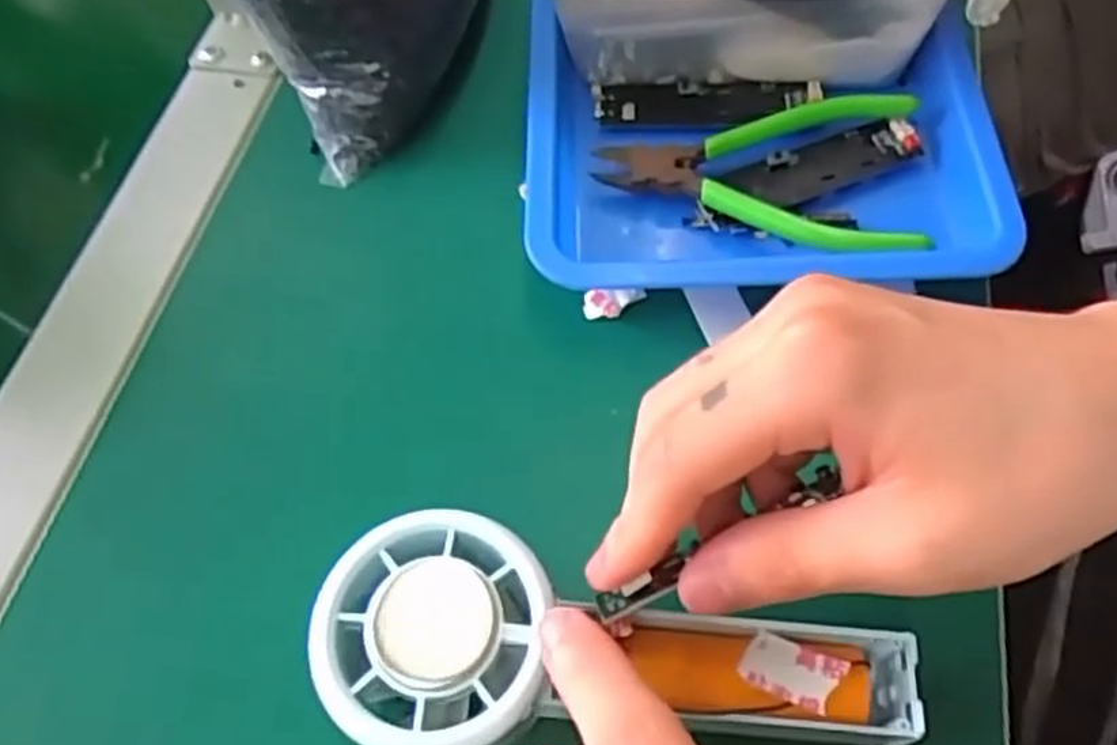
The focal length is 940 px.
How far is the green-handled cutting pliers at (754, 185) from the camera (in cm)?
35.1
